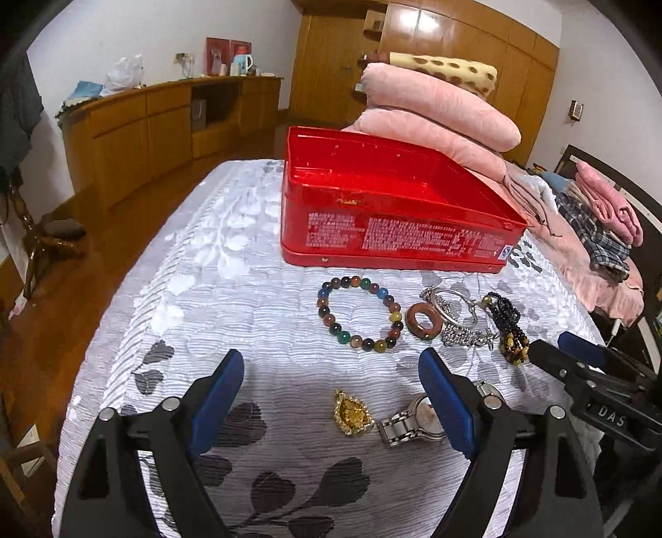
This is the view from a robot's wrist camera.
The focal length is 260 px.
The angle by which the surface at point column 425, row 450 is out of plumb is 90 degrees.
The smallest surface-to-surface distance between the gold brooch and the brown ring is 6.5 cm.
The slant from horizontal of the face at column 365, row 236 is 89 degrees.
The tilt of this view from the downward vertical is 49 degrees.
